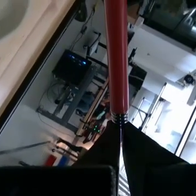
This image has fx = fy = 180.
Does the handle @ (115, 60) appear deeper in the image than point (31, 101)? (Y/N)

N.

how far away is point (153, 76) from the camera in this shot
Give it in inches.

Somewhere near 209.8 inches.

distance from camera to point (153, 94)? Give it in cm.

That's 513.1 centimeters.

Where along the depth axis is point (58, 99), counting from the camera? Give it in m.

Looks like 3.347 meters.

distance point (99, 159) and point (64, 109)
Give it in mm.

I'd say 3341 millimeters.

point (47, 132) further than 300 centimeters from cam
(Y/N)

Y.

